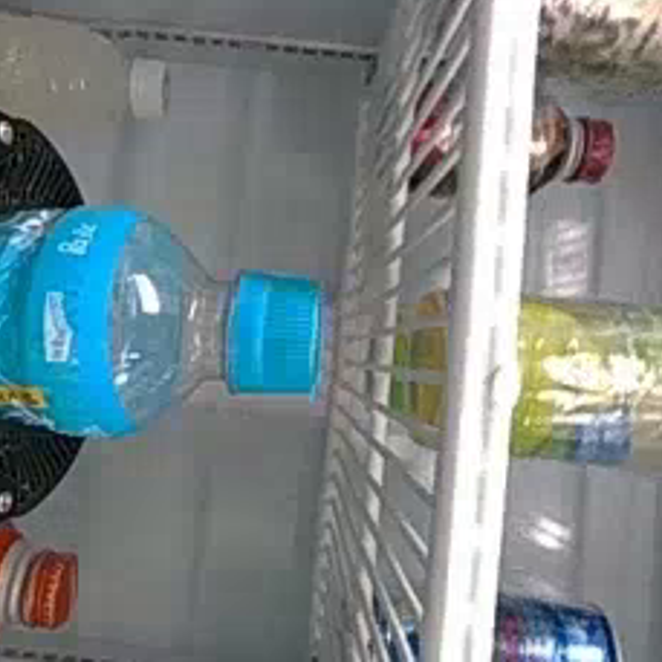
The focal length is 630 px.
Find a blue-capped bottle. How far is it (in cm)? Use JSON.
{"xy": [47, 319], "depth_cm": 14.3}
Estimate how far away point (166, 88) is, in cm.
35.1
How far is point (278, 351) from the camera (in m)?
0.161
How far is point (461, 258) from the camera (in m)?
0.145
